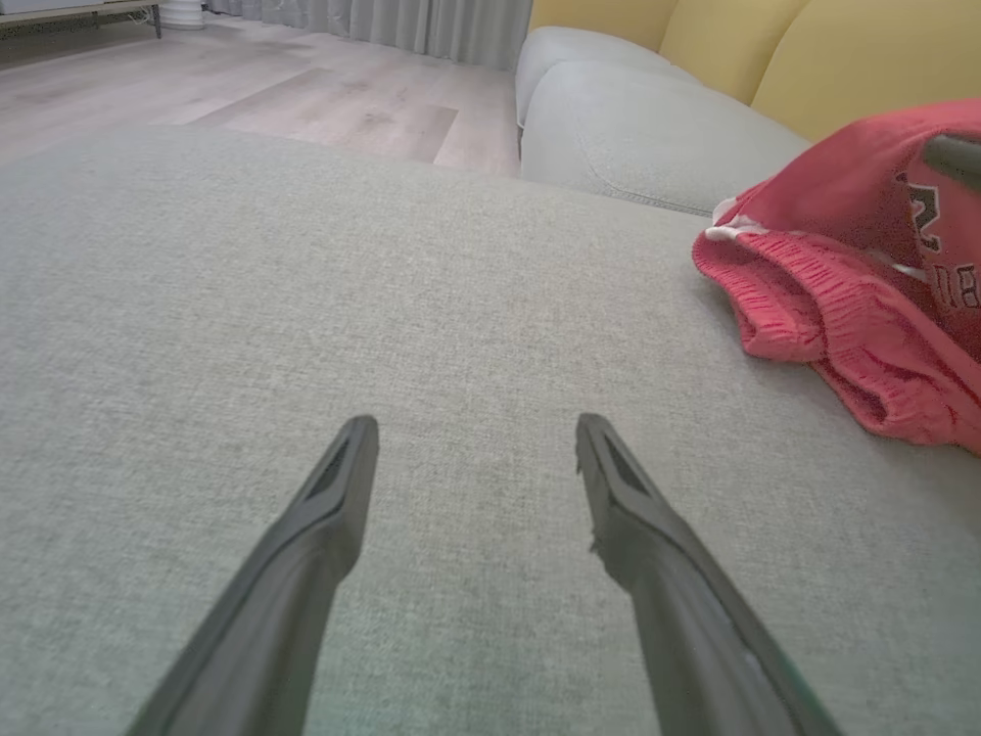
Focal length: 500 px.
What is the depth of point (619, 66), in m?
1.210
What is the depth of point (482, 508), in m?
0.155
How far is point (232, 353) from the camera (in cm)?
18.4
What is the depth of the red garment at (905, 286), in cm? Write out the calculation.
Actual size ≈ 13.3 cm
Endpoints: (882, 115), (927, 444)
Apparent size = sqrt((927 - 882)^2 + (444 - 115)^2) = 332 px
Distance = focal length * actual size / apparent size = 500 * 13.3 / 332 = 20.0 cm
